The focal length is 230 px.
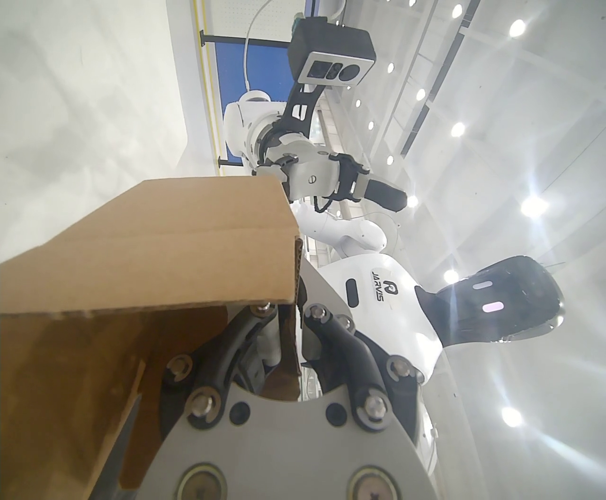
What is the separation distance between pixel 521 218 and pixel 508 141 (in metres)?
1.345

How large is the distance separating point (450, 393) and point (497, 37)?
6196 millimetres

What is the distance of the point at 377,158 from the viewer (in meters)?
6.416

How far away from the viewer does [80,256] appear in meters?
0.071

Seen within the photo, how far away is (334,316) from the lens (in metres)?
0.091

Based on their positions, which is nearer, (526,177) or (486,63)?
(526,177)

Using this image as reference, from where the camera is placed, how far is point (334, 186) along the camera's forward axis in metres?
0.235

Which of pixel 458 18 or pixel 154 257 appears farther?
pixel 458 18

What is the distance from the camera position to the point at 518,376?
2967 millimetres

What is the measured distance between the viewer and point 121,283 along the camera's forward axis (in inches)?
2.44

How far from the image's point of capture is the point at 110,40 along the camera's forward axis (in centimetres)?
30.0

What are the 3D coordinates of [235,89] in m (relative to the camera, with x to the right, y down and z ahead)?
(-0.638, -1.954, 2.604)

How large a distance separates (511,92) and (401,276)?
5266mm

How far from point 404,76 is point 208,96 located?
509.3 centimetres

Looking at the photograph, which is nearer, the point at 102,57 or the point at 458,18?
the point at 102,57

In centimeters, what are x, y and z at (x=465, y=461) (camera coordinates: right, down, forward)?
(287.4, 337.1, 331.9)

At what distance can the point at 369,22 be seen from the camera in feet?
18.284

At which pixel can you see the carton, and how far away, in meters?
(156, 245), 0.078 meters
